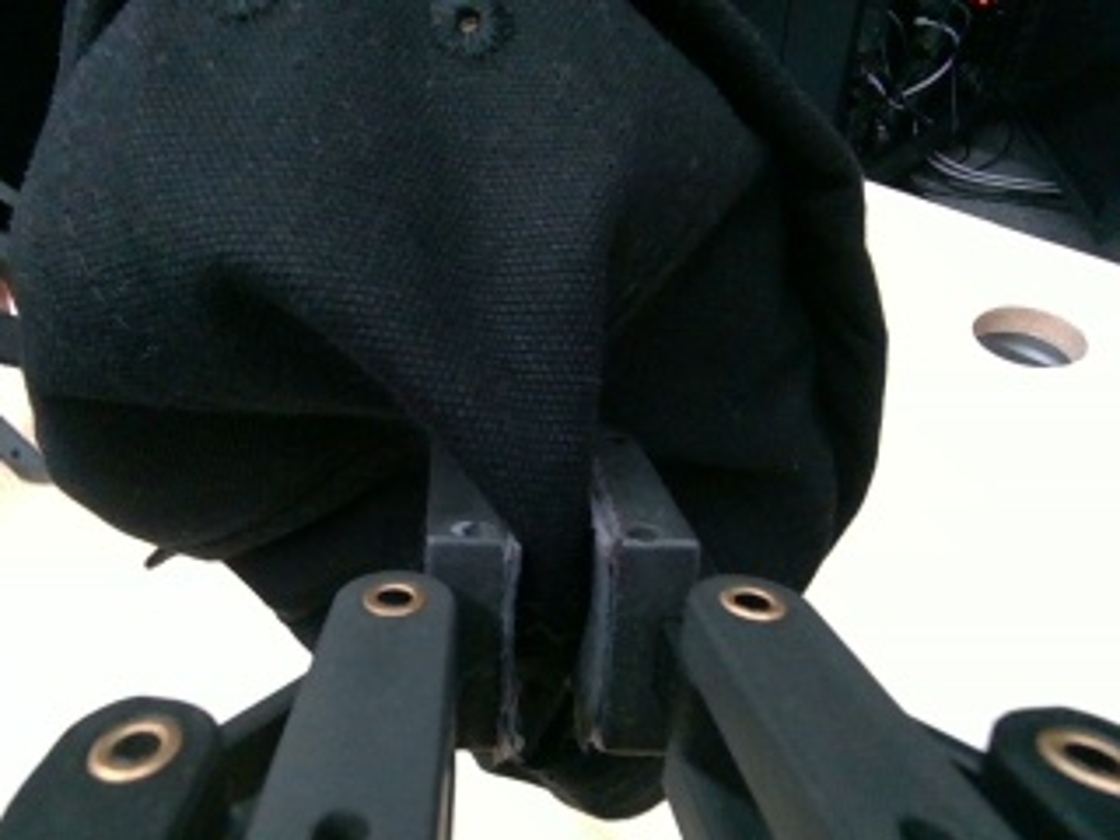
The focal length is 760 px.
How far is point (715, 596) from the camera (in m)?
0.071
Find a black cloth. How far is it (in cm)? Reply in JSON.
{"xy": [463, 222], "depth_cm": 7.7}
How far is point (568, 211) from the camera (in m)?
0.076
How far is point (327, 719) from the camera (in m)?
0.056
